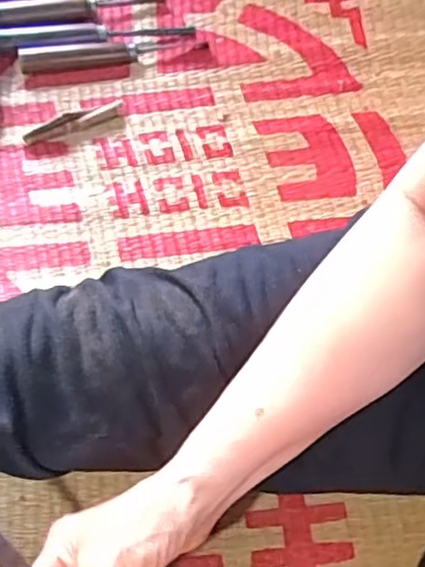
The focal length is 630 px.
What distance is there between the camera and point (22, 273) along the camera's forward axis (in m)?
0.498

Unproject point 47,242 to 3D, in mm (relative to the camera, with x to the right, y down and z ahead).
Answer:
(-135, -33, 510)

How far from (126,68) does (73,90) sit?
0.051 m

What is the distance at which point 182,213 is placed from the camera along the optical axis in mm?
532

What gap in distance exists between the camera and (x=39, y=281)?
501mm

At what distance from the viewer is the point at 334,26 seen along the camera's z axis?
0.608 meters

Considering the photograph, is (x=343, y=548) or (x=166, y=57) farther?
(x=166, y=57)

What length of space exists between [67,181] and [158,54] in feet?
0.486

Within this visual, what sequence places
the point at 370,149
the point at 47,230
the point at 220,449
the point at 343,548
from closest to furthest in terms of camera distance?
the point at 220,449, the point at 343,548, the point at 47,230, the point at 370,149

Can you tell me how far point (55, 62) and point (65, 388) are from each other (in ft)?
1.072

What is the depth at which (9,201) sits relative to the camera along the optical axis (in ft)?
1.703

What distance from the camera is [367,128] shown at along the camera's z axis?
22.65 inches

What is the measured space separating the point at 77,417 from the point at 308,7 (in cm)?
44.9

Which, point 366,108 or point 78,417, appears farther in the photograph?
point 366,108

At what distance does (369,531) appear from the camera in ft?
1.472

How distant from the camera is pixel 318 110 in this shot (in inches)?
22.71

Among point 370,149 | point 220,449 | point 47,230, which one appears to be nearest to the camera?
point 220,449

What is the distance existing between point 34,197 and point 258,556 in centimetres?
33.0

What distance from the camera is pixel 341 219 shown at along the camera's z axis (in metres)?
0.542

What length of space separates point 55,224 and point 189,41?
0.214 metres

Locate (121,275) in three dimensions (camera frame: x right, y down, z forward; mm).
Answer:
(-58, -5, 397)

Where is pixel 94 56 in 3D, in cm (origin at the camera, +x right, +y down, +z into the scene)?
(-10.6, -20.0, 56.7)
